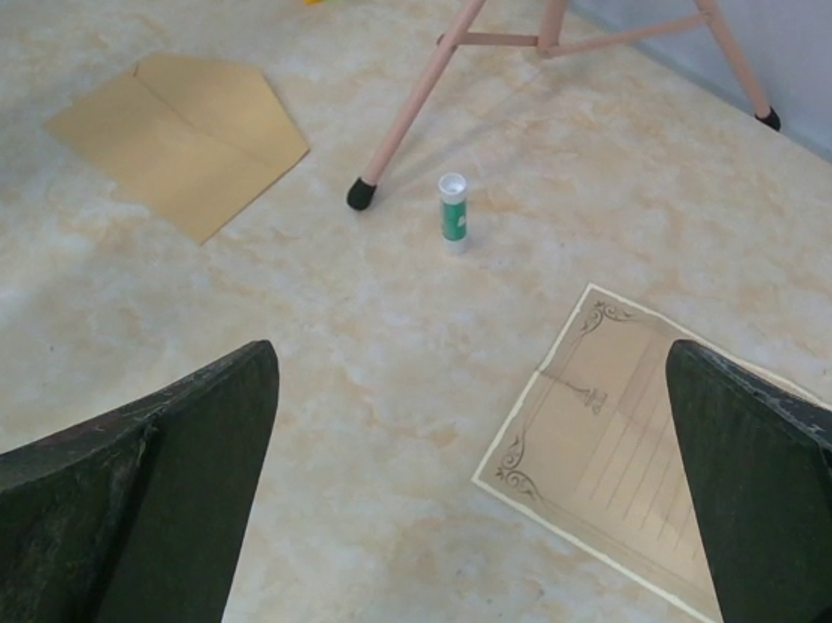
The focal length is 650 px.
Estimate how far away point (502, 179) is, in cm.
57.4
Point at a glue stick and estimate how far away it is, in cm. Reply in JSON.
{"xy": [451, 186], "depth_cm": 47.1}
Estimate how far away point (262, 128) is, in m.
0.594
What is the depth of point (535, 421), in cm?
45.8
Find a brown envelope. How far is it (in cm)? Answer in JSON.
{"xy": [182, 128], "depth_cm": 59.2}
